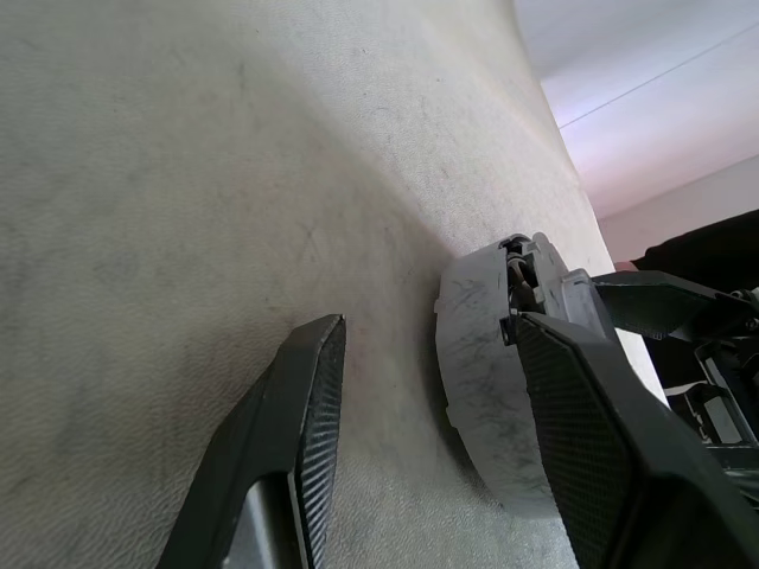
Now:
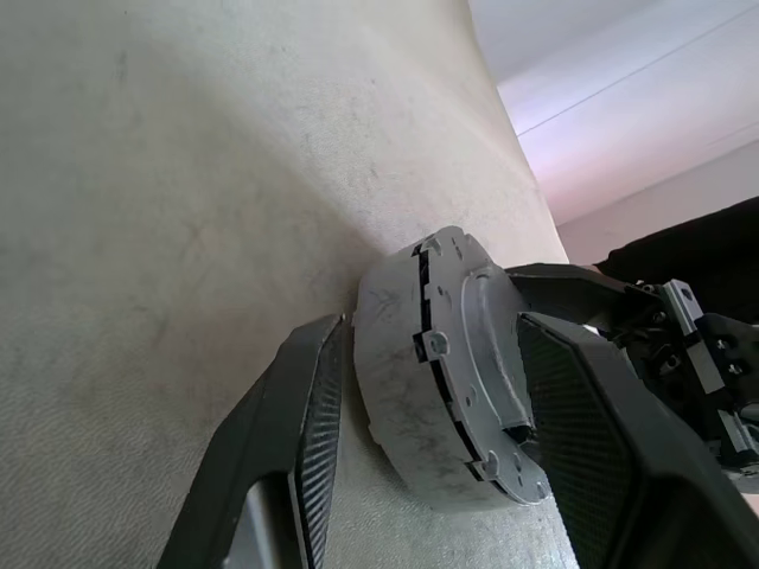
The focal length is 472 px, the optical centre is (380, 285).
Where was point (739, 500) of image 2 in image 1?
on the gripper
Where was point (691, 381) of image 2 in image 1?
out of view
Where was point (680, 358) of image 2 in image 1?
out of view
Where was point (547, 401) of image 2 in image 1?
on the gripper
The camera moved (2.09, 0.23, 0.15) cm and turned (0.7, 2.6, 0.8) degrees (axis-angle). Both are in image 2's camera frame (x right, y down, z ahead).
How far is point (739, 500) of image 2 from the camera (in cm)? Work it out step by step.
Same point in image 1: it moves with the camera, so can't triangulate
Depth by eye ≈ 5.7 cm
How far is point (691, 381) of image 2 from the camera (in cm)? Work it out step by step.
Same point in image 1: out of view, so can't triangulate
Depth by eye ≈ 15.8 cm
